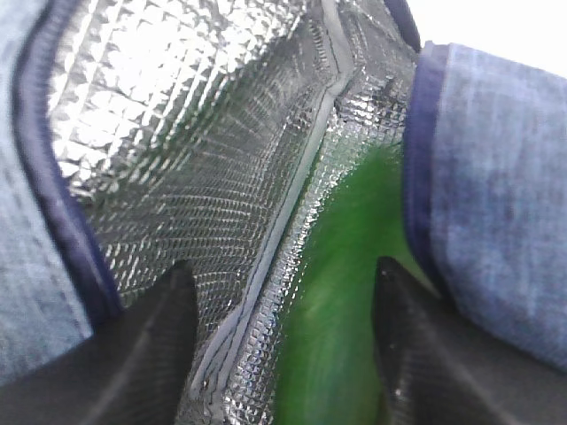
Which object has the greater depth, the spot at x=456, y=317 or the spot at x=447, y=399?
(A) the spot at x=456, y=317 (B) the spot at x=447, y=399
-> (A)
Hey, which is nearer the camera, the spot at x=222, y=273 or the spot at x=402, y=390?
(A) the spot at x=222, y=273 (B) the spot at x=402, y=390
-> (B)
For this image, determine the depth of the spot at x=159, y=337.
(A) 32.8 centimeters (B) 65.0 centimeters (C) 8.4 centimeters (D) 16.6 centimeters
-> (C)
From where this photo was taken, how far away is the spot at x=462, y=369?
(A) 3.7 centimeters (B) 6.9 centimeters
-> (B)
